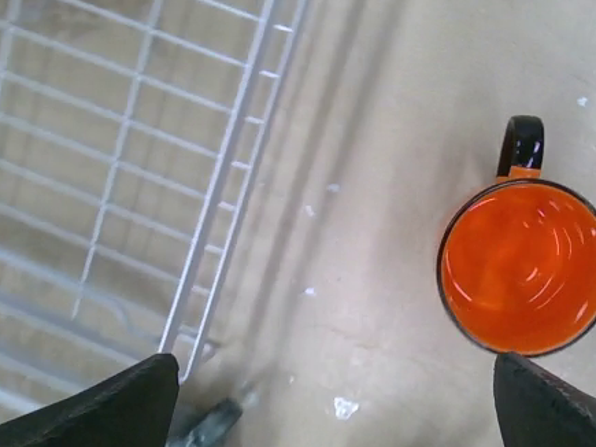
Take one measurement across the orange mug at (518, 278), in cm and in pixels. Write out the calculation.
Actual span ≈ 8.9 cm
Opposite edges: (479, 346), (571, 190)
Span in the image = sqrt((571 - 479)^2 + (346 - 190)^2) = 181 px
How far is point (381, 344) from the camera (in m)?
0.364
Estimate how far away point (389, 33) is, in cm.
33.5
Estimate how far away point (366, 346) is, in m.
0.365
